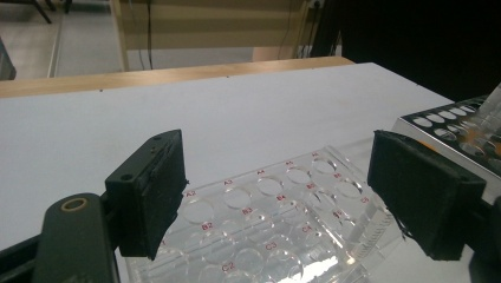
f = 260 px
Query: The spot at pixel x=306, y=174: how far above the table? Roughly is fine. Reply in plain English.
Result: Measured up from the table, the spot at pixel x=306, y=174 is at 0.07 m.
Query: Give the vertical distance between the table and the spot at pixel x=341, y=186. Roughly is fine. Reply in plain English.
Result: Relative to the table, the height of the spot at pixel x=341, y=186 is 0.07 m.
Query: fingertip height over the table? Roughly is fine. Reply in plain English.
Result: To bring its tips level with the table, the hand must descend 0.12 m.
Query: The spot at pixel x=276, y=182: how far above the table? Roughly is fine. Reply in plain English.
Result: The spot at pixel x=276, y=182 is 0.07 m above the table.
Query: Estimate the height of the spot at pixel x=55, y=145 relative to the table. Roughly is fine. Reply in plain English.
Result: The spot at pixel x=55, y=145 is 0.00 m above the table.
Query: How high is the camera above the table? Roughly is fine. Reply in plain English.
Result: The camera is 0.19 m above the table.
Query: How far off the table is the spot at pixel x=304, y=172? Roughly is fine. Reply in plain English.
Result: Relative to the table, the height of the spot at pixel x=304, y=172 is 0.07 m.
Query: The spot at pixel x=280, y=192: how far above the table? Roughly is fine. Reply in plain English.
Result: Relative to the table, the height of the spot at pixel x=280, y=192 is 0.07 m.
